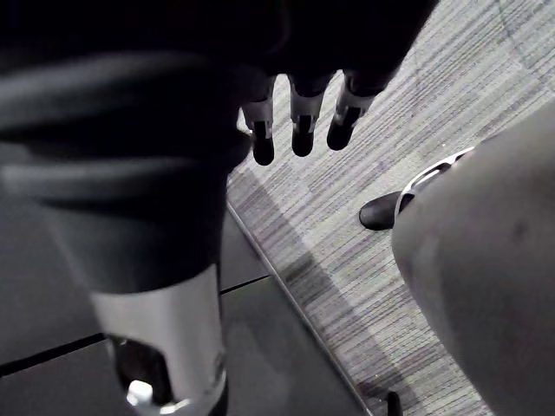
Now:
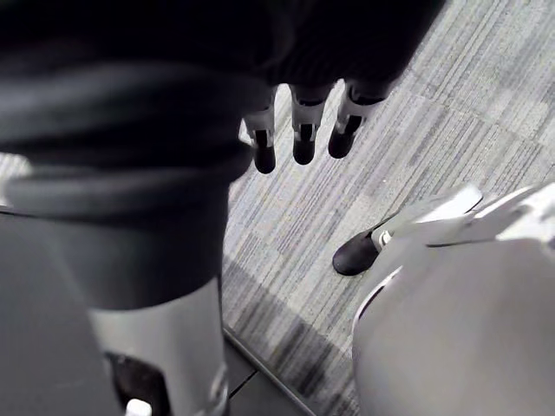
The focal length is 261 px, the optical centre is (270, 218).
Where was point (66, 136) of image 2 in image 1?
on the gripper
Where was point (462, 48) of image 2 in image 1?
out of view
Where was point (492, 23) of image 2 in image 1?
out of view
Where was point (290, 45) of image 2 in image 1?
on the gripper
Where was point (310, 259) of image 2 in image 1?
[338, 204]
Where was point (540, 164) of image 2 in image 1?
out of view
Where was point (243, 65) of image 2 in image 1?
on the gripper
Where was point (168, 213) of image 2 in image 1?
on the gripper
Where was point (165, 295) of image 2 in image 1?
on the gripper
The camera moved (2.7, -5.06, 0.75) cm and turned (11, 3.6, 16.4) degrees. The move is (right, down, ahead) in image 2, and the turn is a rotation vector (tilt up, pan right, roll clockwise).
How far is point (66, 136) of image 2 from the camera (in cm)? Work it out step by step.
Same point in image 1: it moves with the camera, so can't triangulate
Estimated depth ≈ 4.7 cm
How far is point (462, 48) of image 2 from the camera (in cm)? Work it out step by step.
Same point in image 1: out of view, so can't triangulate
Estimated depth ≈ 54.9 cm
